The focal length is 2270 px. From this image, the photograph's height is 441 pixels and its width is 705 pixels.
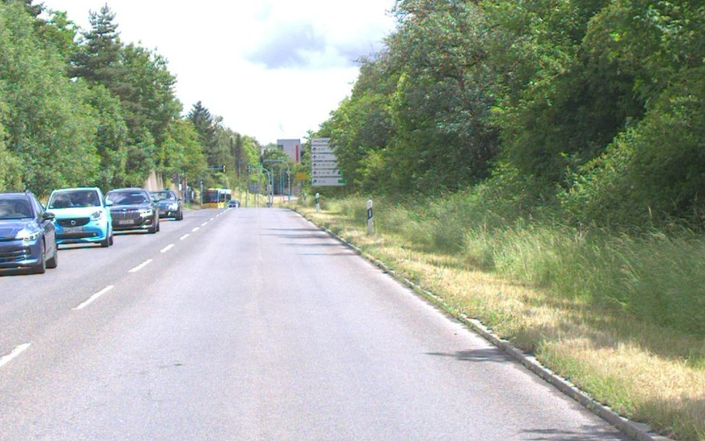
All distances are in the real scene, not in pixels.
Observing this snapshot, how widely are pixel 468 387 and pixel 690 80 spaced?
24.6 meters

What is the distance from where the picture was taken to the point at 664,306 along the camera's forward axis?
24.8 metres

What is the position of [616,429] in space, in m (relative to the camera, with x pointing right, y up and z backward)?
(1.66, -1.30, -14.30)

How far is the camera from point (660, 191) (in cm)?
3736

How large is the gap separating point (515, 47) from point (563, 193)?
4205mm

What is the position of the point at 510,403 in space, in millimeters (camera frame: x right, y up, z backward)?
(1094, -1260, -15786)

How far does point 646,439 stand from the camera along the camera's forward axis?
43.9 feet

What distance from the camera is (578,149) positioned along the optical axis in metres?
48.9

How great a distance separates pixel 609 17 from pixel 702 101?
11108 millimetres

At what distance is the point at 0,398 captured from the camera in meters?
15.6

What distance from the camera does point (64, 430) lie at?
45.5 feet

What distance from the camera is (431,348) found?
68.7 ft

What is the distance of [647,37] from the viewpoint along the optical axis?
136ft

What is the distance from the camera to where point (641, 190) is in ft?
122

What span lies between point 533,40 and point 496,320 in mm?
30778

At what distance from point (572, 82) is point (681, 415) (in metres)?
33.3

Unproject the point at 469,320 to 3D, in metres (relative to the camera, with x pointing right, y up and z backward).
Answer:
(1.30, -1.10, -25.31)
